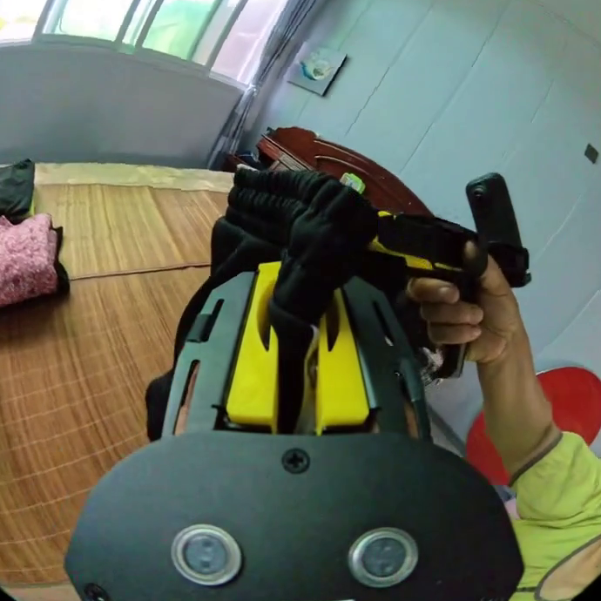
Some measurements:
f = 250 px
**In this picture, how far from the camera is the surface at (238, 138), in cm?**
227.2cm

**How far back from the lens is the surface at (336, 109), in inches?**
69.9in

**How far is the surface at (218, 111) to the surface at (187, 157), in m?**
0.575m

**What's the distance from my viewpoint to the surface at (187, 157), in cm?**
211.9cm

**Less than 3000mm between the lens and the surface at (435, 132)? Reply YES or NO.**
YES

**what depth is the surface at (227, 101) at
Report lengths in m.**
1.888m

